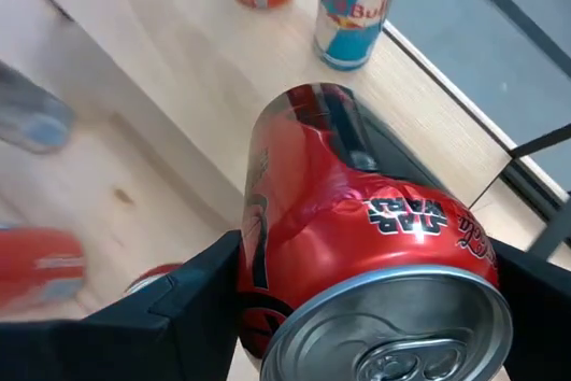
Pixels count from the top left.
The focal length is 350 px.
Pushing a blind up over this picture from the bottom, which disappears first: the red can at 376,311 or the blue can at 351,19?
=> the red can
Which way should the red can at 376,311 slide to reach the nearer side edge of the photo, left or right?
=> right
